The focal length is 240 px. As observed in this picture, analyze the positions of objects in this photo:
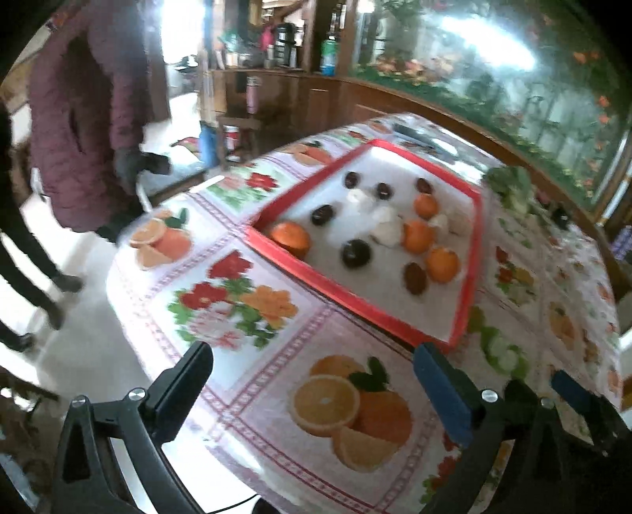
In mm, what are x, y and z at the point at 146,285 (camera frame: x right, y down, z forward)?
(-149, 12, 183)

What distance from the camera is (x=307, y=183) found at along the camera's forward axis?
25.9 cm

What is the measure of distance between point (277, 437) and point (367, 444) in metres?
0.059

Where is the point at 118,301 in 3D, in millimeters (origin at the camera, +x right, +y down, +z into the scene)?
(-184, 27, 176)

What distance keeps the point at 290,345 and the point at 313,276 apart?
5.4 cm

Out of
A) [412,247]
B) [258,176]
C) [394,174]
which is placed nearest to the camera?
[412,247]

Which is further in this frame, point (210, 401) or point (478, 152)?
point (478, 152)

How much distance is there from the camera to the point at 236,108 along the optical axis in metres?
1.350

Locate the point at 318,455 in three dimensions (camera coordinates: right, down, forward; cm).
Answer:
(0.4, 11.5, 12.2)

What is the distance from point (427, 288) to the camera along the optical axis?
215 millimetres

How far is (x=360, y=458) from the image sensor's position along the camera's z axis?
0.121 meters

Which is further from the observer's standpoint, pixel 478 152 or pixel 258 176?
pixel 478 152

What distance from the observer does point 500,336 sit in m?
0.192

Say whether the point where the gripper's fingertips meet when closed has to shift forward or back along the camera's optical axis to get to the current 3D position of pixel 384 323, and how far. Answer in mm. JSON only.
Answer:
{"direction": "forward", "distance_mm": 37}

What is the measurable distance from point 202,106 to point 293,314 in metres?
2.247

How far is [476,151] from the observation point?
1.659 feet

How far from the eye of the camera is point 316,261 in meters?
0.220

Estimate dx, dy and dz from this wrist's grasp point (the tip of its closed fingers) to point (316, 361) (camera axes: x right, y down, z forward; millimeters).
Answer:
(4, 28, 35)

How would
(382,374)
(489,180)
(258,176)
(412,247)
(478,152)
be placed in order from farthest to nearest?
(478,152)
(489,180)
(258,176)
(412,247)
(382,374)

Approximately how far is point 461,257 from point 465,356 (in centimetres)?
12.1

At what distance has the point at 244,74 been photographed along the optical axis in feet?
4.258

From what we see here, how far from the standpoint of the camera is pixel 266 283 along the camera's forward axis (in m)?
0.204

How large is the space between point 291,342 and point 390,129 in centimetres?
51.6

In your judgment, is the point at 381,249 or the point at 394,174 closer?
the point at 381,249

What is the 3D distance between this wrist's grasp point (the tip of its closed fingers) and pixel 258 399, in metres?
0.061

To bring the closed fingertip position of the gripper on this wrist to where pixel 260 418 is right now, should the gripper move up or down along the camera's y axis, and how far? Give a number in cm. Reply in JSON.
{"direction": "down", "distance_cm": 5.9}

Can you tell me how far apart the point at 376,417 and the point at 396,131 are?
530 mm
